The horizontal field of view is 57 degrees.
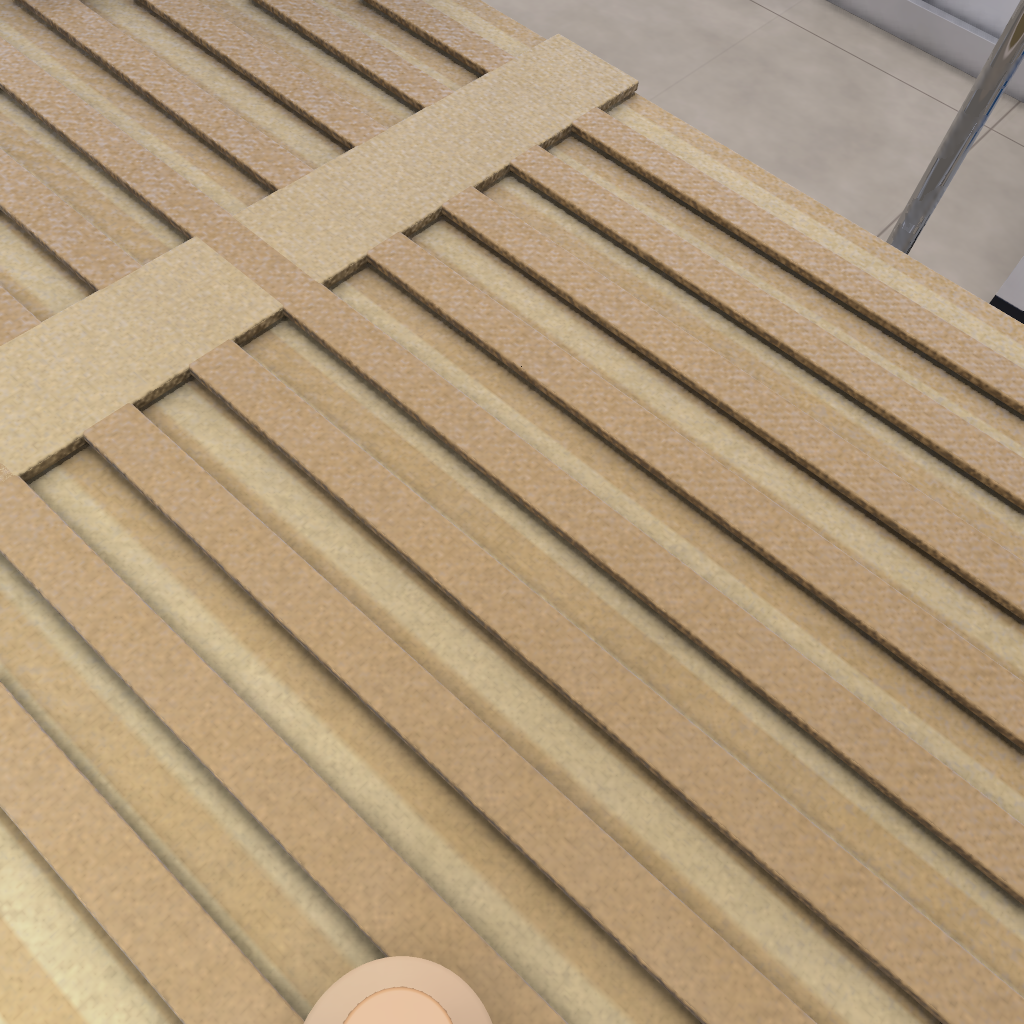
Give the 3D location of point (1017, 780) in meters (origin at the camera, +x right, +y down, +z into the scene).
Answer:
(0.295, 0.157, 0.551)

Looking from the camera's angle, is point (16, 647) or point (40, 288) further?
point (40, 288)

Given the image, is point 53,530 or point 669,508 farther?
point 669,508

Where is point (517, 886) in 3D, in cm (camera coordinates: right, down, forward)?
(0.3, 19.5, 49.0)

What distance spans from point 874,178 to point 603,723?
191.3cm

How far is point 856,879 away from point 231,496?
1.377 feet

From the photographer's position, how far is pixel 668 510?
0.629 meters

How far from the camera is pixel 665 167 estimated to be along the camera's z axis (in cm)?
80.8

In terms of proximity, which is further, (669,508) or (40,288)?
(40,288)

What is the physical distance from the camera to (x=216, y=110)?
31.01 inches

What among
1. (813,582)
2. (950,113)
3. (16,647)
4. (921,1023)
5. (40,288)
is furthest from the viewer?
(950,113)

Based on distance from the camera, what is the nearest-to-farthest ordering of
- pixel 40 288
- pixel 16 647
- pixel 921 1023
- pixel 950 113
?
1. pixel 921 1023
2. pixel 16 647
3. pixel 40 288
4. pixel 950 113

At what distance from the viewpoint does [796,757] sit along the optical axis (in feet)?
1.786

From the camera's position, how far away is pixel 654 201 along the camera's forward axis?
0.801 m

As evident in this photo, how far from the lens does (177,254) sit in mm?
693

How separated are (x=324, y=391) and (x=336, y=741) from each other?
251mm

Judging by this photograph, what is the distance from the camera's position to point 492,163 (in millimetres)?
787

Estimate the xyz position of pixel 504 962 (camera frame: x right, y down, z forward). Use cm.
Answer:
(-0.4, 21.9, 45.9)

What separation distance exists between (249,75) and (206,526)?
1.527 feet

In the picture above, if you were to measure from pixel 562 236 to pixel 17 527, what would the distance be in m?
0.456

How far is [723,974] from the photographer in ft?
1.530

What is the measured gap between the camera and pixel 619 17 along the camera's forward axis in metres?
2.320

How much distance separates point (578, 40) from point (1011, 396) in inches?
73.71
